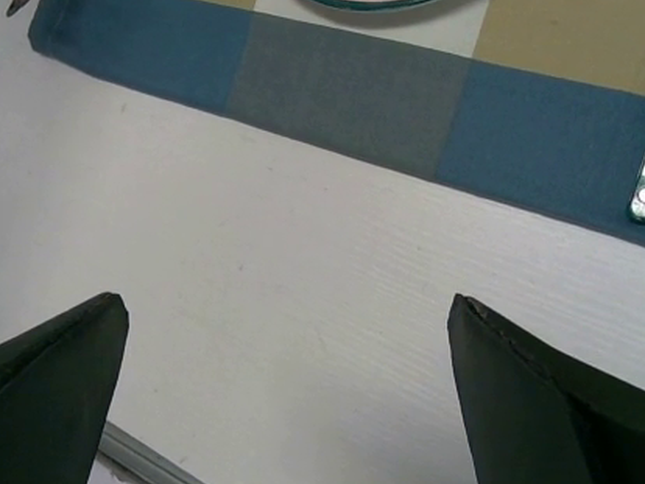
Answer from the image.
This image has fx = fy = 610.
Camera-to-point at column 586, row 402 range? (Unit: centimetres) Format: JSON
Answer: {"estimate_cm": 8.4}
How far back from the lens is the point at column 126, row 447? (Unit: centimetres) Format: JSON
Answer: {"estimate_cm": 40.0}
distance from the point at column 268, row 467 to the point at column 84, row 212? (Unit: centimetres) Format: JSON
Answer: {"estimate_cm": 21.6}
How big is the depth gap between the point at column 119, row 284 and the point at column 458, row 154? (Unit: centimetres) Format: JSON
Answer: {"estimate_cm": 9.3}
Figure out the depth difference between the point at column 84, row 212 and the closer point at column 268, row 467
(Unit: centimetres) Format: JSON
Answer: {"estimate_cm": 6.8}
